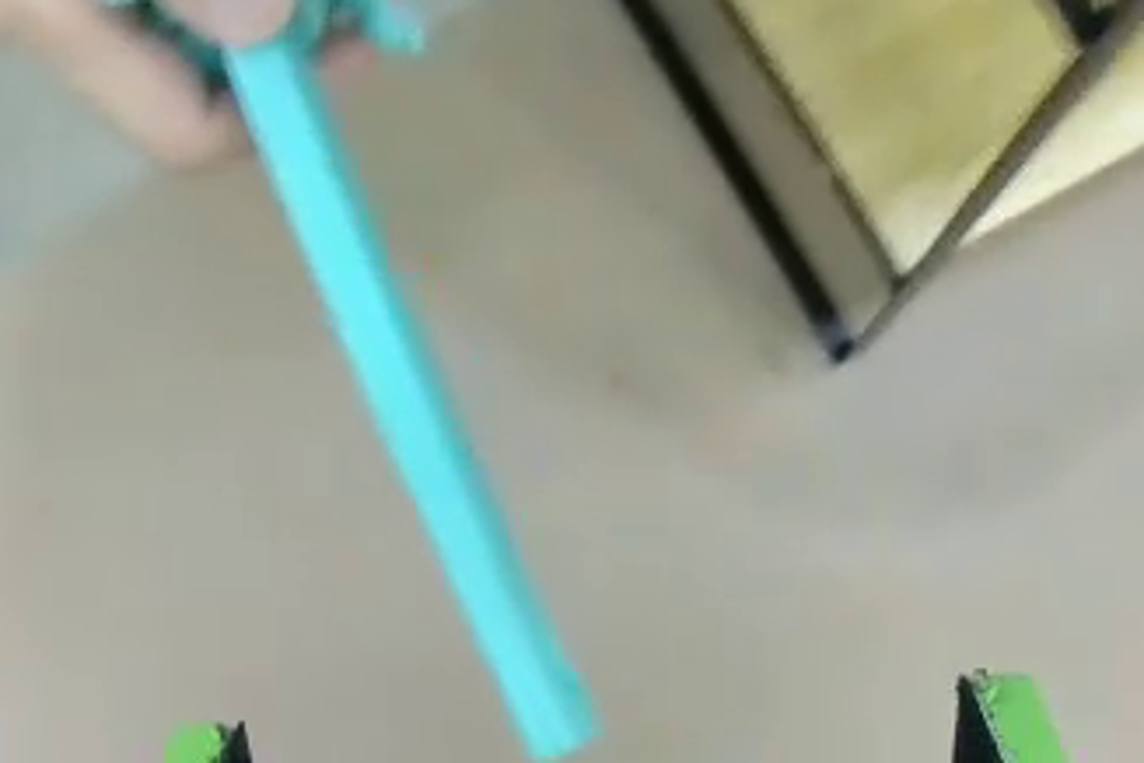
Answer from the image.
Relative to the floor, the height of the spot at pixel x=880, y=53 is 16.1 centimeters.
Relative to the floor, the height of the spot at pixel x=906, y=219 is 16.1 centimeters.
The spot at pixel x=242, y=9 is 30.5 centimeters above the floor.
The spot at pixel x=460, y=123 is 0.0 centimeters above the floor.
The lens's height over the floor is 48.3 centimeters.
